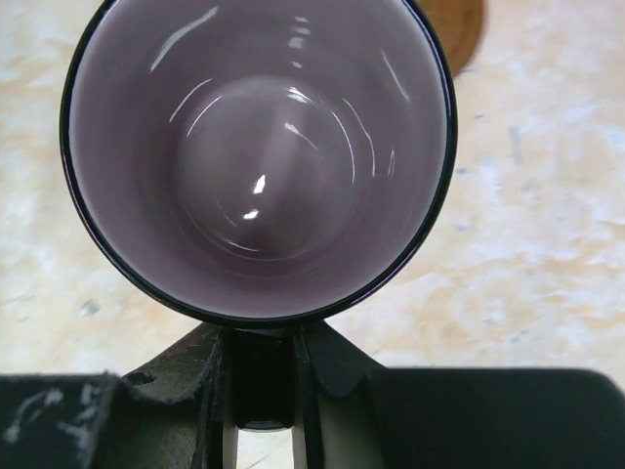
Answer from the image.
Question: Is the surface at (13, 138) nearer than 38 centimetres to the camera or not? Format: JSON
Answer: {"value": true}

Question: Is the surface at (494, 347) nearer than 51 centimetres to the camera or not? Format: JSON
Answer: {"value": true}

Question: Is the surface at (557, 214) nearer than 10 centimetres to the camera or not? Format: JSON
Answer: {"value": false}

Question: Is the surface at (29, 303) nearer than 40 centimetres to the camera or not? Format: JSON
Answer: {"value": true}

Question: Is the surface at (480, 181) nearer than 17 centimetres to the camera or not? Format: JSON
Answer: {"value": false}

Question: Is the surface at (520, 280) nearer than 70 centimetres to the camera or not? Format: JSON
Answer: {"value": true}

